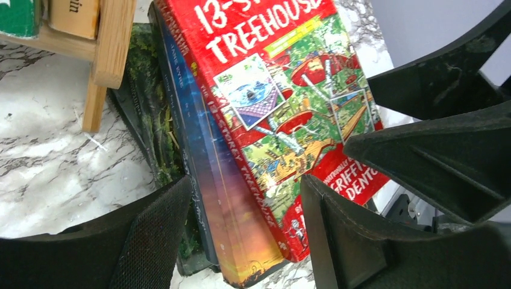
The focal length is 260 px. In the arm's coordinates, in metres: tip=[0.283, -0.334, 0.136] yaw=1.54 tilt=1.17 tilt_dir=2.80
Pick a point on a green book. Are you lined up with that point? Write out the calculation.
Green book: at (20, 11)
Going straight down, the gripper lands at: (223, 182)
Error right in the image ~ -0.104 m
Error up in the image ~ 0.061 m
Image right, in the arm's axes = (cos(yaw), sin(yaw)) = (cos(1.54), sin(1.54)) = (0.031, 1.000)
Image up, in the arm's axes = (-sin(yaw), cos(yaw)) = (-1.000, 0.031)
Move = error right * image right + error up * image up = -0.104 * (0.031, 1.000) + 0.061 * (-1.000, 0.031) = (-0.064, -0.102) m
New position = tip + move = (0.283, -0.334) + (-0.064, -0.102) = (0.219, -0.436) m
Length of the move = sqrt((-0.064)**2 + (-0.102)**2) = 0.120 m
Lined up (within 0.02 m)? 0.120 >= 0.02, so no
